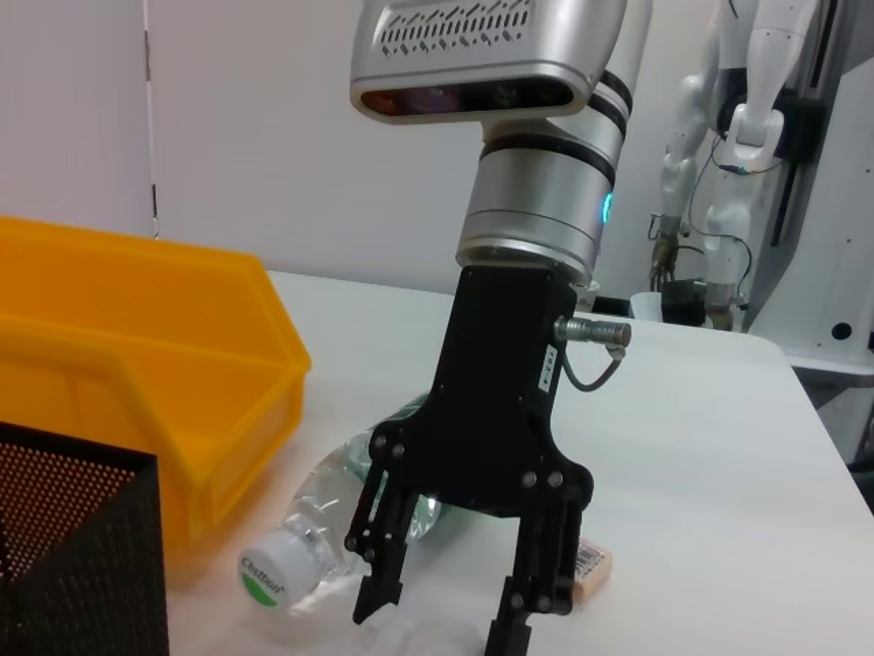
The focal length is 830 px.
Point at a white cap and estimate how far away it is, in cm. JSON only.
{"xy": [277, 567], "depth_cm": 34.3}
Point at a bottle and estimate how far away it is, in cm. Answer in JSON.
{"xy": [302, 554], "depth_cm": 35.2}
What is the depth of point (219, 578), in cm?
39.5
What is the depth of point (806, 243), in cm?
190.7
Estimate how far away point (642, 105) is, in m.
2.436
